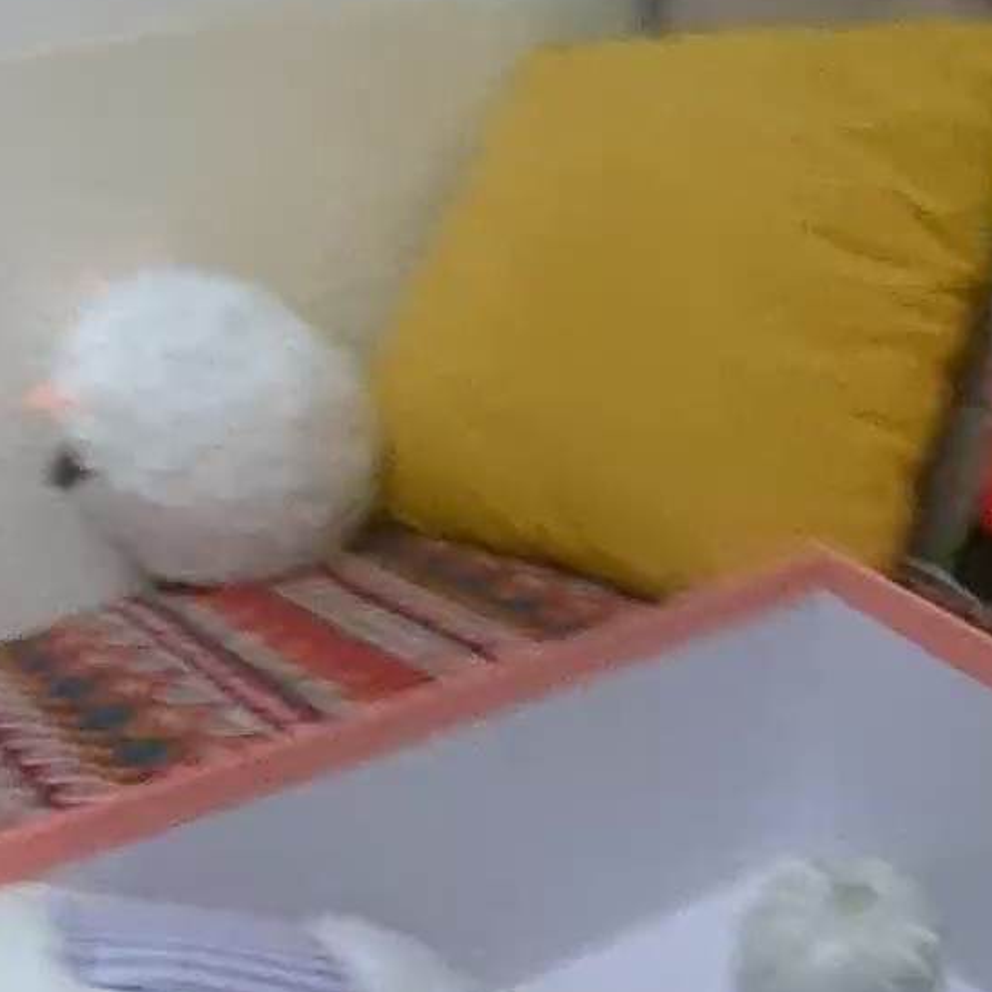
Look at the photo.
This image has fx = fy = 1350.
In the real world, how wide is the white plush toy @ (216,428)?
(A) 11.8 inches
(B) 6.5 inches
(B)
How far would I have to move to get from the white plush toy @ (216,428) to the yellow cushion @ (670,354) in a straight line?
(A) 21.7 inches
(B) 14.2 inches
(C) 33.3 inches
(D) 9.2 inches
(D)
